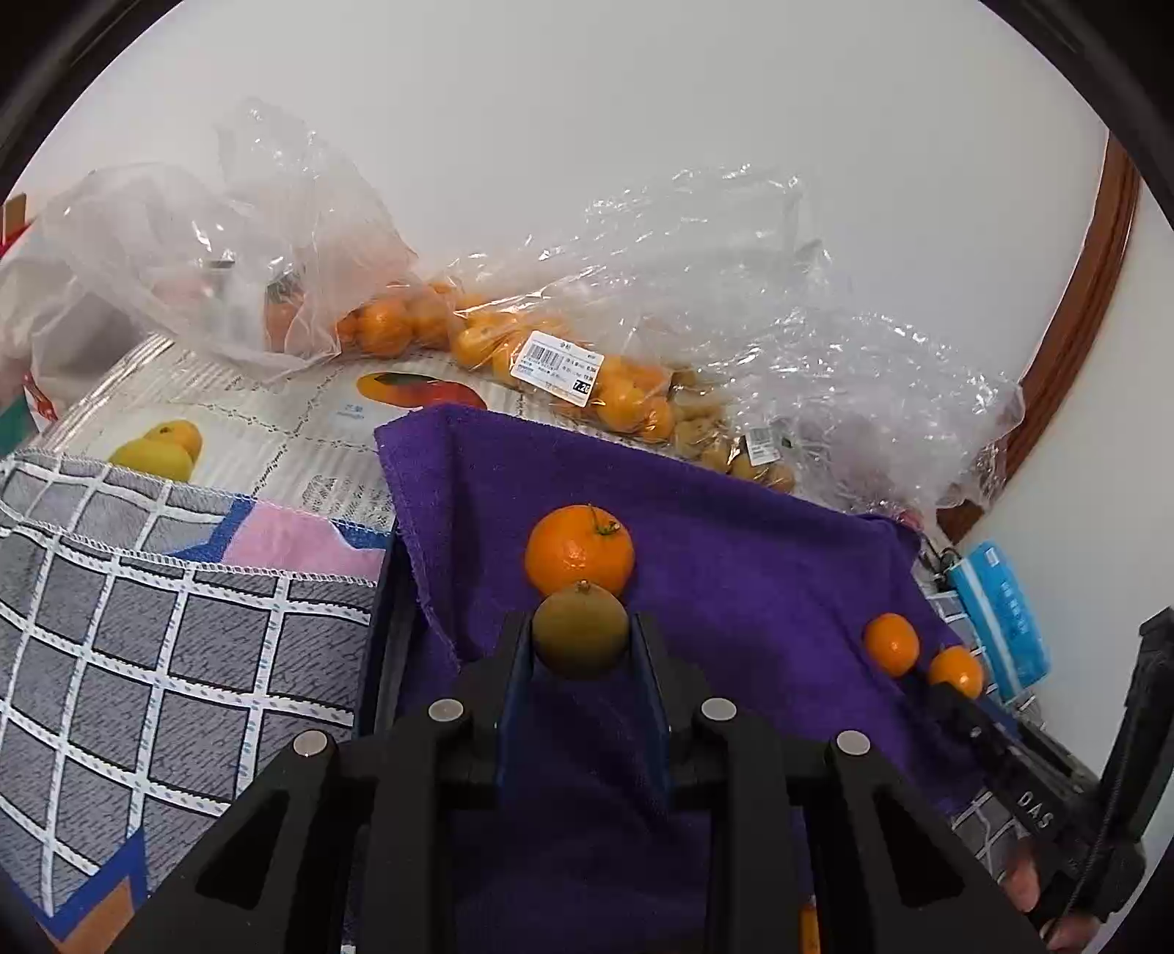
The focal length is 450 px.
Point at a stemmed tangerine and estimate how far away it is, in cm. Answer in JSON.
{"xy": [580, 551], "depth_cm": 16.3}
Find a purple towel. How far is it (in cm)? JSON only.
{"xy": [734, 558], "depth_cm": 24.5}
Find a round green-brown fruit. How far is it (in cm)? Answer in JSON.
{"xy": [580, 635], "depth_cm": 10.5}
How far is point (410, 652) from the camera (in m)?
0.13
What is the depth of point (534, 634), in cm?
11.0
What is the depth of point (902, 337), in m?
0.24
